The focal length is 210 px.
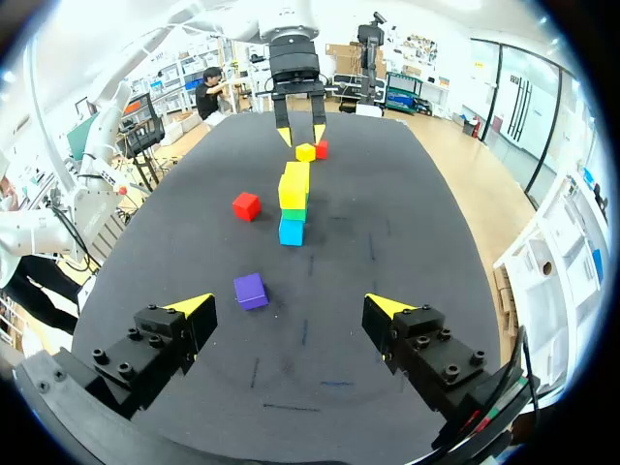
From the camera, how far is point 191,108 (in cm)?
344.5

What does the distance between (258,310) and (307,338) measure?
6.6cm

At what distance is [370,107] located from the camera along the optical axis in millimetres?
2043

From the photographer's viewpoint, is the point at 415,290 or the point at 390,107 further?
the point at 390,107

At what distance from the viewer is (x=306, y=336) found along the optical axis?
0.655ft

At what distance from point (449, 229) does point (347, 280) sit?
0.213 m

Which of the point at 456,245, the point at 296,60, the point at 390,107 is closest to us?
the point at 296,60

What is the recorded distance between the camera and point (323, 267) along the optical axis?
0.257 metres

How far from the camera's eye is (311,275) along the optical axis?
0.251 metres

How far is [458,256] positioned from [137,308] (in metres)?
0.495

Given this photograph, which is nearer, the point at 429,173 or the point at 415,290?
the point at 415,290

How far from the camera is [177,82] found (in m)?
3.182

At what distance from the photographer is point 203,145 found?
53.2cm

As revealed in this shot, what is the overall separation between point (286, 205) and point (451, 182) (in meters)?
2.128

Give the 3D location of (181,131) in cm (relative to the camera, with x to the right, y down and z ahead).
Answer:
(-182.8, -150.3, 261.4)

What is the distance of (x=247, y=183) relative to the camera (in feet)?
1.263

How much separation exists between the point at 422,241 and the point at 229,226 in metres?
0.303

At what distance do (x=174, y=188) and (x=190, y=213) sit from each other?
0.392ft

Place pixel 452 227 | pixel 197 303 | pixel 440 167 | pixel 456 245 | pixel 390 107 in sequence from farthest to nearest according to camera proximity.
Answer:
pixel 390 107
pixel 440 167
pixel 452 227
pixel 456 245
pixel 197 303

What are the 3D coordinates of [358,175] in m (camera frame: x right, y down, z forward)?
(0.121, -0.099, 0.383)

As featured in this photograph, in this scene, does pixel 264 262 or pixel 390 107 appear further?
pixel 390 107

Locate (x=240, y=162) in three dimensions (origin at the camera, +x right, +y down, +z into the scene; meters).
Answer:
(-0.130, -0.147, 0.442)

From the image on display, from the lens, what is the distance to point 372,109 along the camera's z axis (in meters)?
2.021
